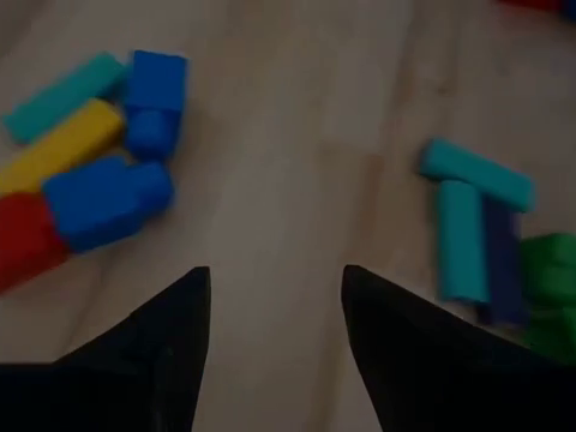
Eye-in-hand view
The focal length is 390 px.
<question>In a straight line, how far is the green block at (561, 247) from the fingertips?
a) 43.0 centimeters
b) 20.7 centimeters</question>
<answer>b)</answer>
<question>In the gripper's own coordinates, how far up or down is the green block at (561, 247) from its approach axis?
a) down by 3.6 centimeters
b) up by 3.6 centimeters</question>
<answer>a)</answer>
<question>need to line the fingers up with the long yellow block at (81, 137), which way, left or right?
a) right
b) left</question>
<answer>b)</answer>
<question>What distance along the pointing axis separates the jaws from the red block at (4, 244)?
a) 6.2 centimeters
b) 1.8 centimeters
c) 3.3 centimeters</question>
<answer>a)</answer>
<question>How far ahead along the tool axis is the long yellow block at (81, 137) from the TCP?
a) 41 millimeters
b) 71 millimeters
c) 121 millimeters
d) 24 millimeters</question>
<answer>c)</answer>
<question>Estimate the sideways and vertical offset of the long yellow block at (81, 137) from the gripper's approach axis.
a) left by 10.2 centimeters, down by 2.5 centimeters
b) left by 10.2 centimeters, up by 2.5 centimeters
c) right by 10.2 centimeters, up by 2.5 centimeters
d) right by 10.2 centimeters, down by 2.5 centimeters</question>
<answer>b)</answer>
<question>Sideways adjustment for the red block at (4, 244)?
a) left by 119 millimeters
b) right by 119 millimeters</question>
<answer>a)</answer>
